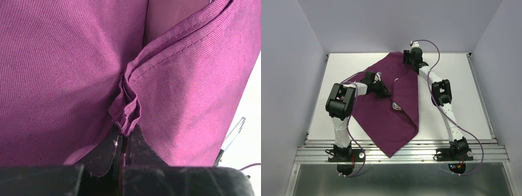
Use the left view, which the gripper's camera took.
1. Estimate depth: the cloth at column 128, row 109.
132mm.
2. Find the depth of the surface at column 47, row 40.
91mm.
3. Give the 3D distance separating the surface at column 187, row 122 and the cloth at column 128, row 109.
49mm.
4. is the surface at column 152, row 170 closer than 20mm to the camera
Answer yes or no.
No.
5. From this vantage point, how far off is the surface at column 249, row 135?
751mm.
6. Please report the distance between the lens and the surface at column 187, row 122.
150mm.
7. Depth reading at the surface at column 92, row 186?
46mm.
